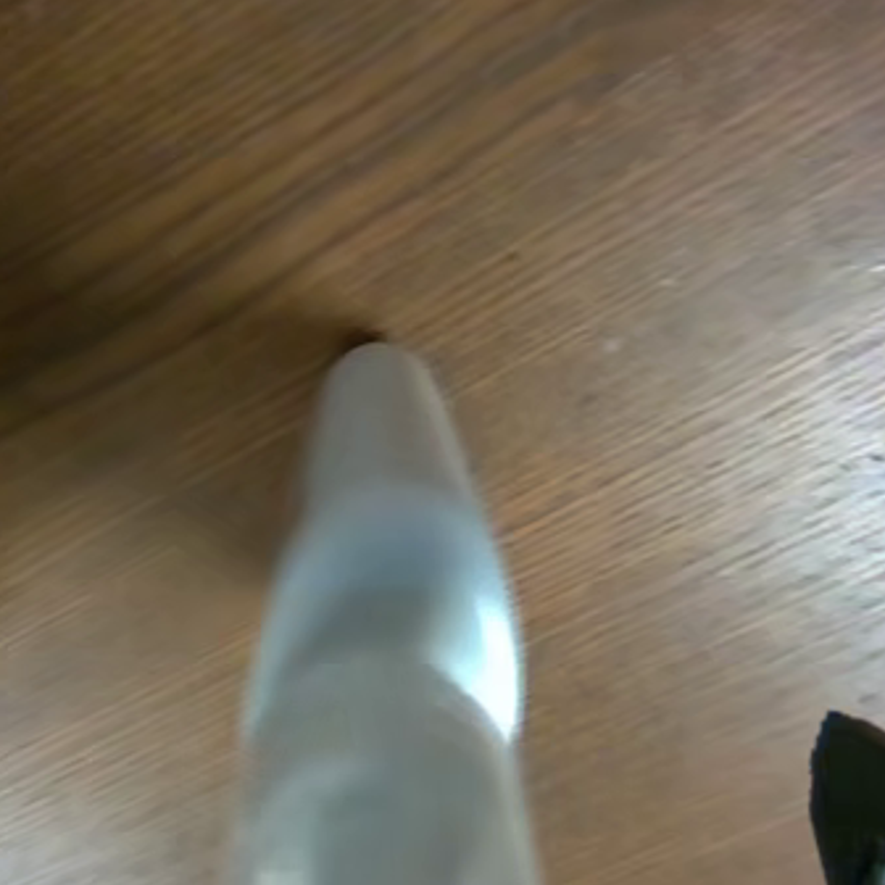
Is the white bottle located at x=383, y=846 positioned less than 3.4 cm from the arm's fingertips?
yes
